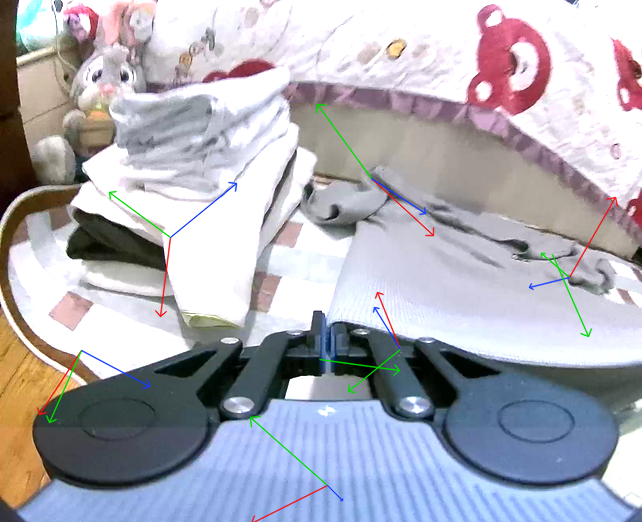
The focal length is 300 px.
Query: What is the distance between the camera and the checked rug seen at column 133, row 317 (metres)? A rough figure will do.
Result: 0.33 m
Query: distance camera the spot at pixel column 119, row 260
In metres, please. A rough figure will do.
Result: 0.34 m
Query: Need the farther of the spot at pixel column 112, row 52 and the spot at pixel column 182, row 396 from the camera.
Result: the spot at pixel column 112, row 52
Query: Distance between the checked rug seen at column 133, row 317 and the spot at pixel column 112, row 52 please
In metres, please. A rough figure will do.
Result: 0.71 m
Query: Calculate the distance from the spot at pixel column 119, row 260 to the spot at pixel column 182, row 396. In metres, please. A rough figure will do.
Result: 0.38 m
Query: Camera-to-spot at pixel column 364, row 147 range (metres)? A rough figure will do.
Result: 0.66 m
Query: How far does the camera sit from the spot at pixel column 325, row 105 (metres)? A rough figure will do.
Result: 0.62 m
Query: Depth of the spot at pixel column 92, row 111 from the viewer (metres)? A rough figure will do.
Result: 0.49 m
